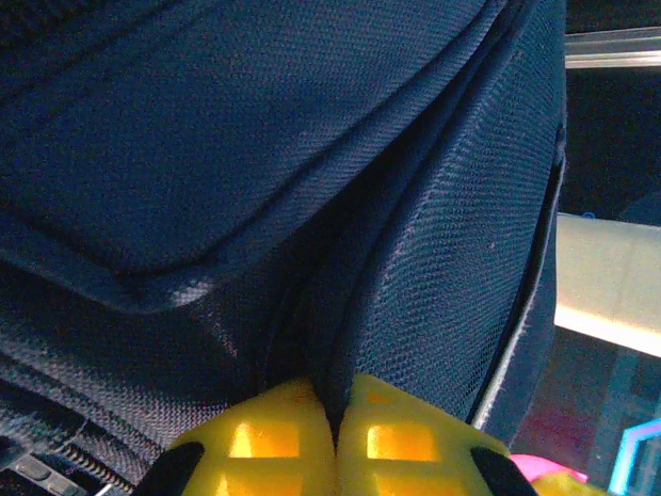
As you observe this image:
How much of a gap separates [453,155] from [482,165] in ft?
0.06

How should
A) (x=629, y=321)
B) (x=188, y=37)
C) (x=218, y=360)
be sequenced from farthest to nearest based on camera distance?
(x=629, y=321)
(x=218, y=360)
(x=188, y=37)

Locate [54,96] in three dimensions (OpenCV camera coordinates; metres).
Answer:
(-0.034, -0.019, 0.051)

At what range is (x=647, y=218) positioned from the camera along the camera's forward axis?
1.939 ft

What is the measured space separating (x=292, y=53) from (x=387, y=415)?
0.06m

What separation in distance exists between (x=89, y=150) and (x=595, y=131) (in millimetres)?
754

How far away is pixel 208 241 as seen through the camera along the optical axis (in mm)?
66

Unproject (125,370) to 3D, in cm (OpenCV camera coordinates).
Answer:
(-3.4, 2.0, 6.8)

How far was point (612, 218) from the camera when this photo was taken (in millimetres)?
614

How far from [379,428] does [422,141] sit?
0.190 ft

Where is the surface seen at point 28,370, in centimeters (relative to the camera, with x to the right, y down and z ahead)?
(-4.3, 1.8, 5.9)

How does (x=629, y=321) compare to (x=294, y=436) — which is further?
(x=629, y=321)

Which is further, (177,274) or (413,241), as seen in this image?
(413,241)

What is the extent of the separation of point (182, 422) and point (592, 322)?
1.561ft

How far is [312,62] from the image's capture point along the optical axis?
6.9cm

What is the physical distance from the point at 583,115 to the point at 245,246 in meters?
0.74

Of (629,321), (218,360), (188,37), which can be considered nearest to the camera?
(188,37)

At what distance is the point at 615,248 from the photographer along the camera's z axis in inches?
17.06

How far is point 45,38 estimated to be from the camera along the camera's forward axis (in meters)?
0.05

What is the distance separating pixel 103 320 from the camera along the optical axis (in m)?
0.06

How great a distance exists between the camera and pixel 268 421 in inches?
2.79

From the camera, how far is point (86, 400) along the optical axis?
0.07 m

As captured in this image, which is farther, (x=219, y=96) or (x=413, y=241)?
(x=413, y=241)
